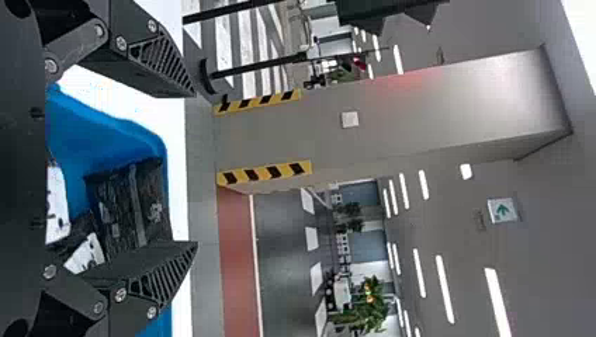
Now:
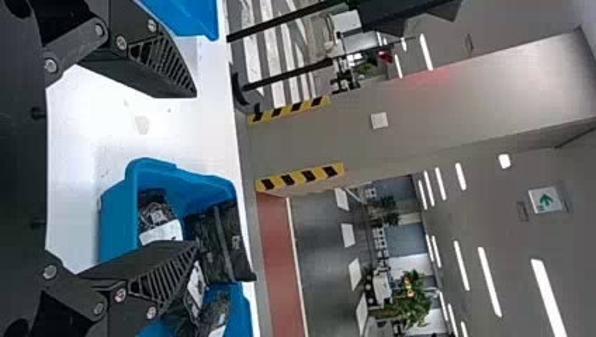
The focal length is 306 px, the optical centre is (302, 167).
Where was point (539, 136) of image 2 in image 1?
[501, 147]
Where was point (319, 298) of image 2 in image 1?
[278, 301]
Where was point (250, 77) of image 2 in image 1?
[220, 66]
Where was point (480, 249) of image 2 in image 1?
[437, 257]
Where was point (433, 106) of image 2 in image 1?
[404, 109]
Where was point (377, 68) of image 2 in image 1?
[351, 73]
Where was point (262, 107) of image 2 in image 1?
[229, 97]
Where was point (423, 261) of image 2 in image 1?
[383, 268]
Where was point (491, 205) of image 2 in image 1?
[451, 215]
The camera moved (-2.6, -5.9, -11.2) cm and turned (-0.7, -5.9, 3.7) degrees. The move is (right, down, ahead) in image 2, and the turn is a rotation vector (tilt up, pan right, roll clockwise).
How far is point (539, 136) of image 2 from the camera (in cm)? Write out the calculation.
Same point in image 1: (501, 147)
Lens distortion: small
Corrected for the turn = (501, 147) rotated by (0.7, 5.9, -3.7) degrees = (547, 127)
Disparity in y = 127 - 136 = -9 px, too small to triangulate
Estimated depth ~ 235.1 cm
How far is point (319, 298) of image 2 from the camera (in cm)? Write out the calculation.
Same point in image 1: (278, 301)
Lens distortion: small
Corrected for the turn = (278, 301) rotated by (0.7, 5.9, -3.7) degrees = (318, 297)
Disparity in x = 318 - 319 = -1 px, too small to triangulate
Estimated depth ~ 409.6 cm
